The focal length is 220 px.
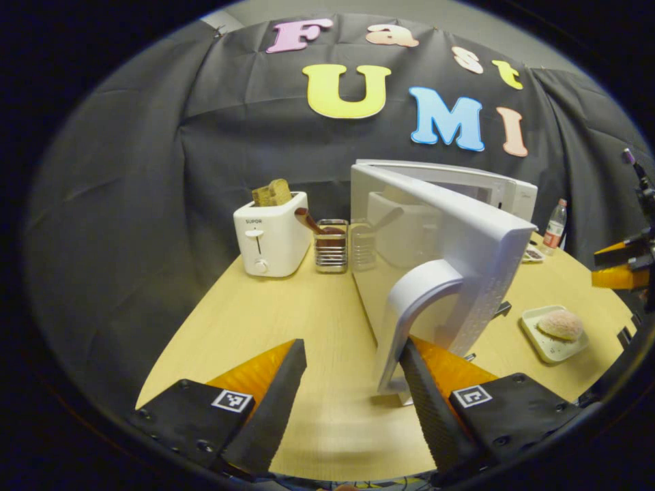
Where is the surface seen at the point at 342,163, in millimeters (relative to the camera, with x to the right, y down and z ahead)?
(52, -353, 770)

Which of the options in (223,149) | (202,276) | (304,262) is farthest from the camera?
(202,276)

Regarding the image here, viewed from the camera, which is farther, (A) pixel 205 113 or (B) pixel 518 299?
(A) pixel 205 113

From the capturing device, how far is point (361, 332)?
328 millimetres

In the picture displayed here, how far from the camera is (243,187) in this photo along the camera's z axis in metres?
0.77

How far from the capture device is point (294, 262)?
49.8cm

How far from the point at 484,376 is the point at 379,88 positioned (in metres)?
0.99

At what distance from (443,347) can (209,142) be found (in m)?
0.95

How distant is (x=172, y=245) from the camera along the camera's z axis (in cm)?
66.7

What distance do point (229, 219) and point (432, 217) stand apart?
2.731 feet

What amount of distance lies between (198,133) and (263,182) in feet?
1.28

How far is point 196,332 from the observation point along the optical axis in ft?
1.02

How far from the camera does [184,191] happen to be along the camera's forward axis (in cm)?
72.2

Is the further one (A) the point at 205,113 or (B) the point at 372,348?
(A) the point at 205,113

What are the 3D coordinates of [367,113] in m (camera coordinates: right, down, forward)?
(0.139, -0.582, 0.690)

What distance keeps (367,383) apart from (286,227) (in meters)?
0.35

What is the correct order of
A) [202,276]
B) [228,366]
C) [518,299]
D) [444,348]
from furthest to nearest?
[202,276] > [518,299] > [228,366] > [444,348]

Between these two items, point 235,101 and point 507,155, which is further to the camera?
point 507,155

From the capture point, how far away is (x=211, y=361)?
255 mm

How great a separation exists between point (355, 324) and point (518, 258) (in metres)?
0.31

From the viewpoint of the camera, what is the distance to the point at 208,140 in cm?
66.7

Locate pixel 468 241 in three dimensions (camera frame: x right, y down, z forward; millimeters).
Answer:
(70, -3, 93)

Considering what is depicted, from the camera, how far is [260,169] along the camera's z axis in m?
0.75
